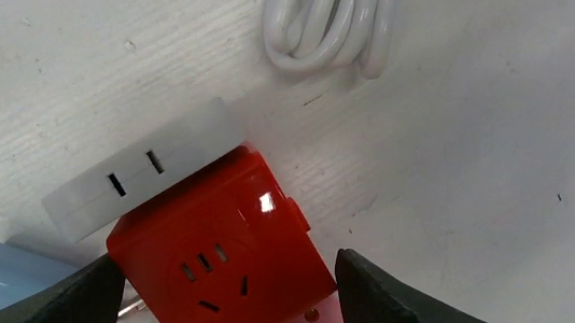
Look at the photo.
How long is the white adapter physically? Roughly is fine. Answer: 6 cm.
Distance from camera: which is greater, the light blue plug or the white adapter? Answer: The light blue plug.
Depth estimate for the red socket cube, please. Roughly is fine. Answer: 14 cm.
